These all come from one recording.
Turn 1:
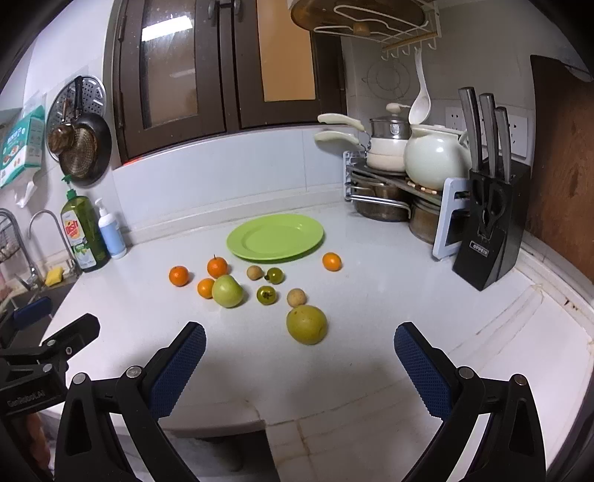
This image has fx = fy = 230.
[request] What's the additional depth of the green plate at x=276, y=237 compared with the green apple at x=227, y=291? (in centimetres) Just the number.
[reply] 21
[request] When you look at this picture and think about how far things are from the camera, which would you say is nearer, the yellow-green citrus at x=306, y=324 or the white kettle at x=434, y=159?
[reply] yellow-green citrus
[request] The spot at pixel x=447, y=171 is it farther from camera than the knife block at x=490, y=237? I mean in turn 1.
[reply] Yep
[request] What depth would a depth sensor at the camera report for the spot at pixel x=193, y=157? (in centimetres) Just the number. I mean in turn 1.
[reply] 54
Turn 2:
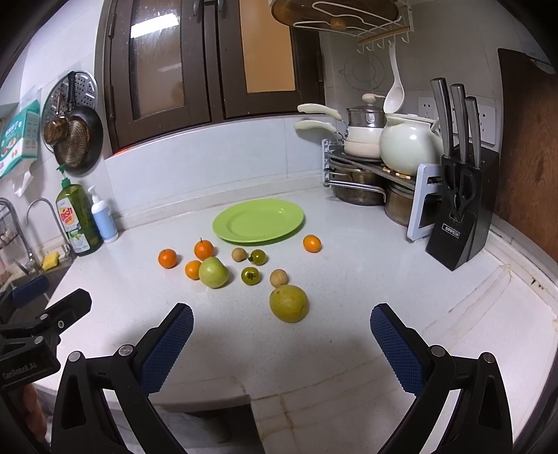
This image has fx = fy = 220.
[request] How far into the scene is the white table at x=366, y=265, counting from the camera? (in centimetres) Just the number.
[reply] 36
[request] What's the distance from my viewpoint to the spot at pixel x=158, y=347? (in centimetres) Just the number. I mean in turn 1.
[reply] 27
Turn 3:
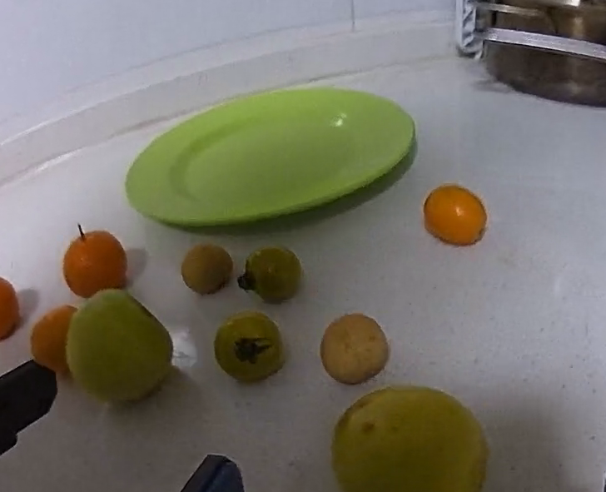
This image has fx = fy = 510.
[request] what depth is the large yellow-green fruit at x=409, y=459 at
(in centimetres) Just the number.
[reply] 13
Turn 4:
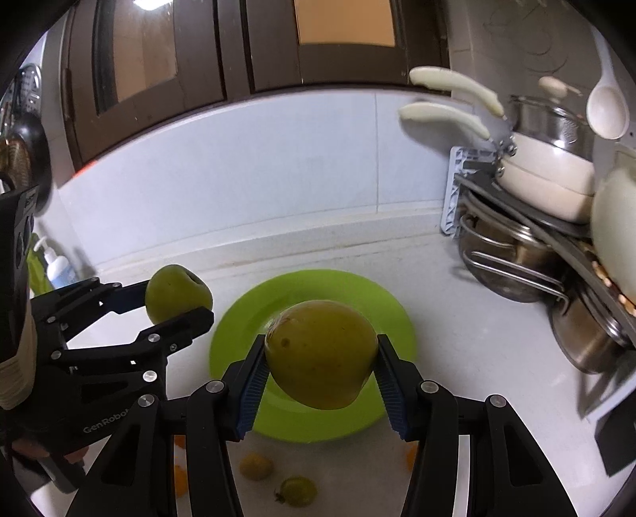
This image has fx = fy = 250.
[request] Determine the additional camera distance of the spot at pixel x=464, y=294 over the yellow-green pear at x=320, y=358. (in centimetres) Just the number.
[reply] 21
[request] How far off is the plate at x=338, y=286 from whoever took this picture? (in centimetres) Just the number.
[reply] 31
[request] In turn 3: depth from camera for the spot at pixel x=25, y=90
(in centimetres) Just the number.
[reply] 48
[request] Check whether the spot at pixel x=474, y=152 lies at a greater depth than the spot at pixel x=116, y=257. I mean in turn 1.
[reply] Nope
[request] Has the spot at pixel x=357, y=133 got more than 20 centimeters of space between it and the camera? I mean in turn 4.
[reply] Yep
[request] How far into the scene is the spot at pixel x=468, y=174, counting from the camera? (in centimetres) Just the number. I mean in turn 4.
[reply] 31
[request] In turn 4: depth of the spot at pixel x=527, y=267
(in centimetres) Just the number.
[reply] 22
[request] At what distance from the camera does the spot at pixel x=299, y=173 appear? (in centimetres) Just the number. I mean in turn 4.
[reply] 33
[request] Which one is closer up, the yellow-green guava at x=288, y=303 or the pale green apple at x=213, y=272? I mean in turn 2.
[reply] yellow-green guava
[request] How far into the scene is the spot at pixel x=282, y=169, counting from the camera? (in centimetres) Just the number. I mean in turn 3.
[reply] 37
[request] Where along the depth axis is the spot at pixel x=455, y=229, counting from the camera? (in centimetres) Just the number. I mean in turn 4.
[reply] 39
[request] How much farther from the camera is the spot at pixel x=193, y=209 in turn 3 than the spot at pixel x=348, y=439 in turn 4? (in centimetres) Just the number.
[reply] 15
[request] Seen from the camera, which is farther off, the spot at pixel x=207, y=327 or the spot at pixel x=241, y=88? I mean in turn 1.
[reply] spot at pixel x=241, y=88
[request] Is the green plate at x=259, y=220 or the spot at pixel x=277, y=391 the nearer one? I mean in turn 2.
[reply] spot at pixel x=277, y=391
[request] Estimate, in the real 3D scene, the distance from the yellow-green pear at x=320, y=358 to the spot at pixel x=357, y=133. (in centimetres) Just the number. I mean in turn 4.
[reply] 32
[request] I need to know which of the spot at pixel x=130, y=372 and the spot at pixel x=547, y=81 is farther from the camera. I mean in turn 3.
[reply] spot at pixel x=547, y=81
